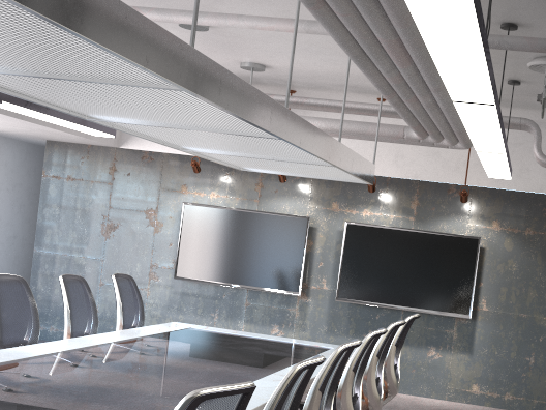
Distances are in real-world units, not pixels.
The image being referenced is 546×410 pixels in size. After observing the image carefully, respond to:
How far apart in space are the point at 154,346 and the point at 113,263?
4.89 meters

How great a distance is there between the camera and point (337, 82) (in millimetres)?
9658

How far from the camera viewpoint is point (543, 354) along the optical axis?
10246 mm

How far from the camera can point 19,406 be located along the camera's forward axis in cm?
443

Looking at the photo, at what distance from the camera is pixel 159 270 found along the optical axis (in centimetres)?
1160

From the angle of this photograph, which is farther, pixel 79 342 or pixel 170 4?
pixel 170 4

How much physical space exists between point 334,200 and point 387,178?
690 millimetres

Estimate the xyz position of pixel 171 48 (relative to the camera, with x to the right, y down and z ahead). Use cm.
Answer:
(-42, -66, 399)

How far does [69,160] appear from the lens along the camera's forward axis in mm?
12023

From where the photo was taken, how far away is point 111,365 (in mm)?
5887

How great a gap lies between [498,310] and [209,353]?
183 inches

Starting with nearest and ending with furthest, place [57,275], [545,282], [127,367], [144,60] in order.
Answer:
[144,60], [127,367], [545,282], [57,275]

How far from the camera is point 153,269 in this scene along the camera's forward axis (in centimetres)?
1162

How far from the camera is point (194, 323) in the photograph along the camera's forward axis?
11428mm

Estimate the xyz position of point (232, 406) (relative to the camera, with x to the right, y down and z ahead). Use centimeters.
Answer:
(-15, 75, 342)

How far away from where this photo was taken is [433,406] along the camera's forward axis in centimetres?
1003

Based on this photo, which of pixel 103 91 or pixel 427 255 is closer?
pixel 103 91

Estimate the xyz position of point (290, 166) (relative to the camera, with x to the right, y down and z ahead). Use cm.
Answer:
(16, -34, 819)

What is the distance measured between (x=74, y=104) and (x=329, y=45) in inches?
116

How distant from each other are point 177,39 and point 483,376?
7484mm

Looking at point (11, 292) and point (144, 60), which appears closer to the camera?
point (144, 60)

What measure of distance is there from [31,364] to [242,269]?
5.66 metres

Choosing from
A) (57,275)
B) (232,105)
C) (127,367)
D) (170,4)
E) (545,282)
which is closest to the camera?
(232,105)
